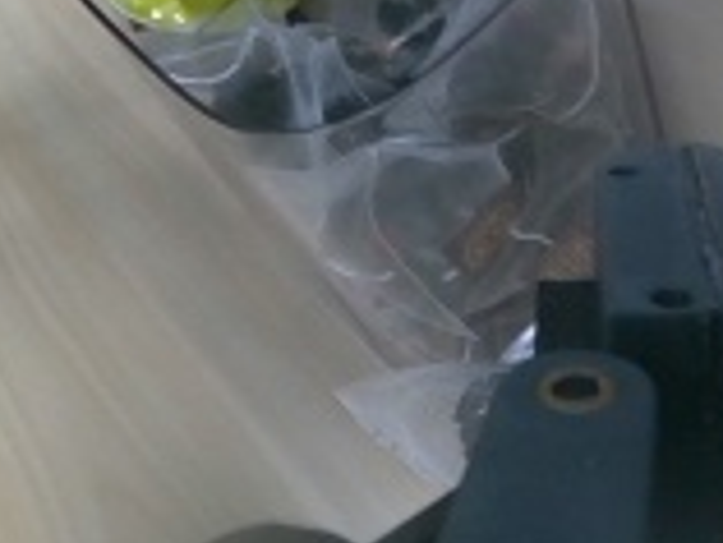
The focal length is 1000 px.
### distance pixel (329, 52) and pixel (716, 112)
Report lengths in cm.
Between pixel (329, 52) and pixel (716, 112), the distance is 9.3 centimetres.

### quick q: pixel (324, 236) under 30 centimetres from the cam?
Yes

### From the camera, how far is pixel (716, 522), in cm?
From the viewpoint of this photo, pixel (716, 522) is 8.1 centimetres away.

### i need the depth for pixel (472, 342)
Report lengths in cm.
From where the picture was taken, pixel (472, 342) is about 23.4 centimetres away.

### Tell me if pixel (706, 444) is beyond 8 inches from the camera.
No

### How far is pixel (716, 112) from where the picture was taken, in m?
Relative to the camera, pixel (716, 112) sits at a depth of 0.229 metres.

